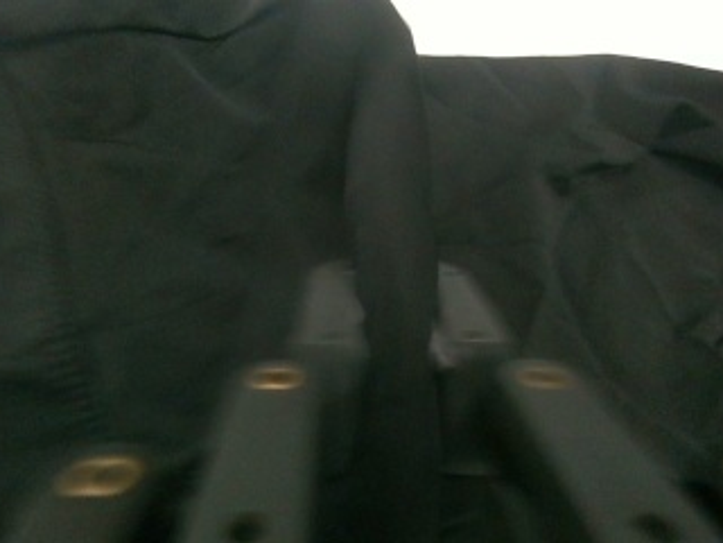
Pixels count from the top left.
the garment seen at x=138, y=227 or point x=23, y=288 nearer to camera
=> point x=23, y=288
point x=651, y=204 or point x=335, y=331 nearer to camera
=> point x=335, y=331
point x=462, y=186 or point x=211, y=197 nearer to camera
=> point x=211, y=197
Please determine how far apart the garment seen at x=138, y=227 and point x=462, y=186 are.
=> 11.8 centimeters
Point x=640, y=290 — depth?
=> 20.7 centimeters
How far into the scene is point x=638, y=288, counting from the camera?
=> 20.7 centimeters
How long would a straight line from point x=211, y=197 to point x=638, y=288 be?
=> 17.3 centimeters
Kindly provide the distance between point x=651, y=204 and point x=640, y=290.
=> 4.3 centimeters
